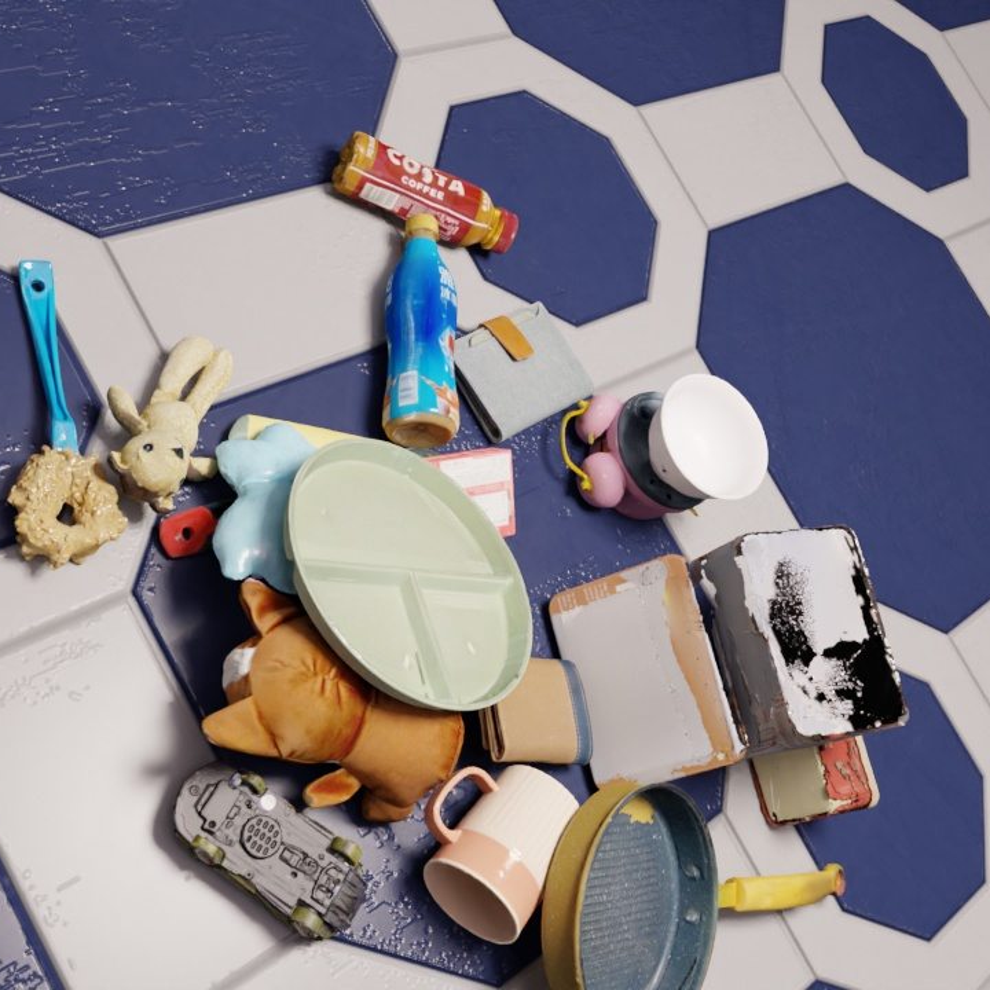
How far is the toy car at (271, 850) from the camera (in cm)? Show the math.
Endpoints: (181, 785), (358, 909)
Actual span: about 15.2 cm
Span in pixels = sqrt((358 - 181)^2 + (909 - 785)^2) = 216 px
Focal length: about 1260 px
Distance = focal length * actual span / span in pixels = 1260 * 15.2 / 216 = 88.7 cm
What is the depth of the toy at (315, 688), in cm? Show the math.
Endpoints: (228, 653), (436, 786)
Actual span: about 17.7 cm
Span in pixels = sqrt((436 - 228)^2 + (786 - 653)^2) = 247 px
Distance = focal length * actual span / span in pixels = 1260 * 17.7 / 247 = 90.3 cm
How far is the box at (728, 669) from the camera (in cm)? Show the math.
Endpoints: (582, 692), (881, 616)
Actual span: about 25.4 cm
Span in pixels = sqrt((881 - 582)^2 + (692 - 616)^2) = 309 px
Distance = focal length * actual span / span in pixels = 1260 * 25.4 / 309 = 103.6 cm
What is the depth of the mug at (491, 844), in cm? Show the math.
Endpoints: (533, 766), (466, 930)
Actual span: about 13.4 cm
Span in pixels = sqrt((533 - 466)^2 + (930 - 766)^2) = 177 px
Distance = focal length * actual span / span in pixels = 1260 * 13.4 / 177 = 95.4 cm
